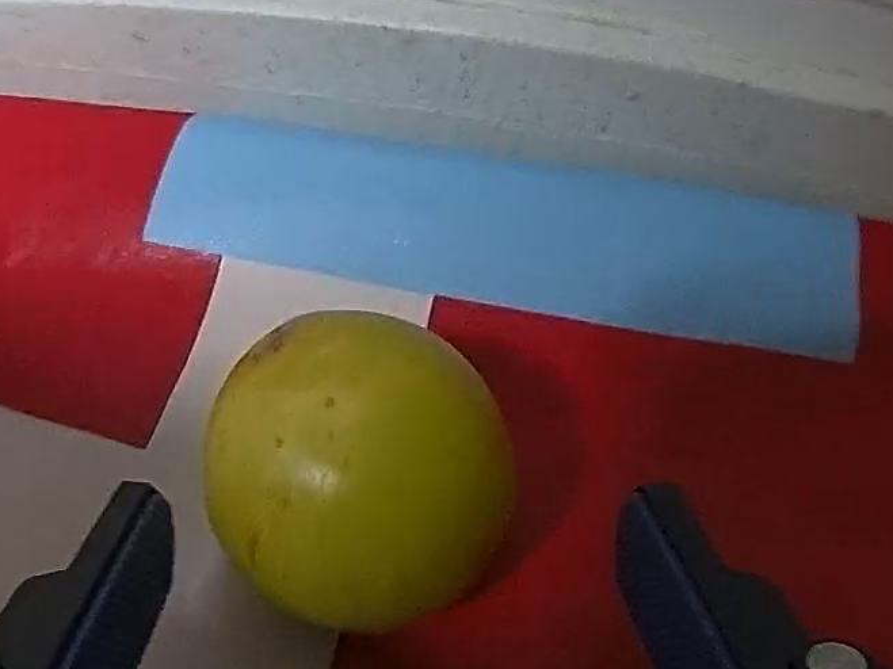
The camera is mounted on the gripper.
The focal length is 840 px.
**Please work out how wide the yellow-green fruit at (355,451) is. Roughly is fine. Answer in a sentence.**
In reality, the yellow-green fruit at (355,451) is 44 millimetres wide.

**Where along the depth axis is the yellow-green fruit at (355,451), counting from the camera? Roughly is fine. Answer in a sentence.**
Measured from the camera, the yellow-green fruit at (355,451) is 107 millimetres away.

